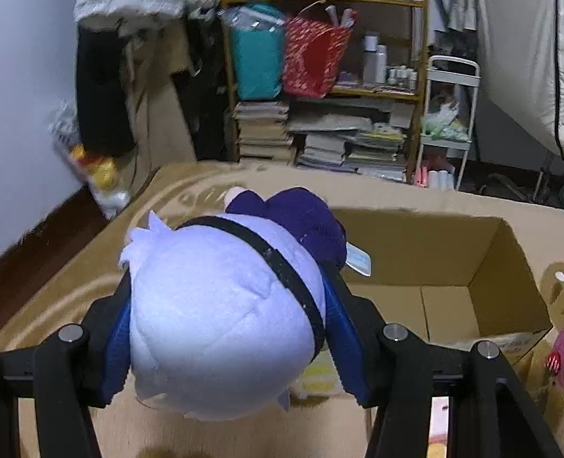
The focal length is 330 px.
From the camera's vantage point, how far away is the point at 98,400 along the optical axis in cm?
6.2

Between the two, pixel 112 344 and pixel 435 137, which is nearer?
pixel 112 344

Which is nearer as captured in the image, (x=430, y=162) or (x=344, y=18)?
(x=344, y=18)

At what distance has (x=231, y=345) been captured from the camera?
3.38 inches

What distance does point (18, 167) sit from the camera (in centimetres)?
86.9

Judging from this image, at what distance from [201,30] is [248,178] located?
0.843m

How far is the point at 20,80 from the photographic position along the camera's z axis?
2.525 ft

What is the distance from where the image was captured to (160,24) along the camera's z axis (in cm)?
88.3

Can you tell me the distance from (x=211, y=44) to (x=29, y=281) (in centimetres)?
115.3

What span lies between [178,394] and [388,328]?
2.40 inches

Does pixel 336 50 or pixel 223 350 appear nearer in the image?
pixel 223 350

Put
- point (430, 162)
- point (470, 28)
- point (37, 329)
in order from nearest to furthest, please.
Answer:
point (37, 329) → point (470, 28) → point (430, 162)

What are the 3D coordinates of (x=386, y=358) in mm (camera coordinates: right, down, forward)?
(27, 33, 77)

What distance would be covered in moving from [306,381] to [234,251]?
0.206 meters

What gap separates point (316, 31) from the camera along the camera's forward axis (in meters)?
0.884

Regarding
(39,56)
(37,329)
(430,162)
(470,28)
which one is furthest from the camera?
(430,162)

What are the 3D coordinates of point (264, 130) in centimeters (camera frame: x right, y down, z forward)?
(-6.1, -35.7, 117.6)

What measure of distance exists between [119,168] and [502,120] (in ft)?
5.344

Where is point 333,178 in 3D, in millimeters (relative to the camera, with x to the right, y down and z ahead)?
(96, -91, 608)

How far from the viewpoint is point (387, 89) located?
3.517ft

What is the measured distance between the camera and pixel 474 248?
0.336 m

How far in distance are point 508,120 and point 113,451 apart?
167.9 centimetres

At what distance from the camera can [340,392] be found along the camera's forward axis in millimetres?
276
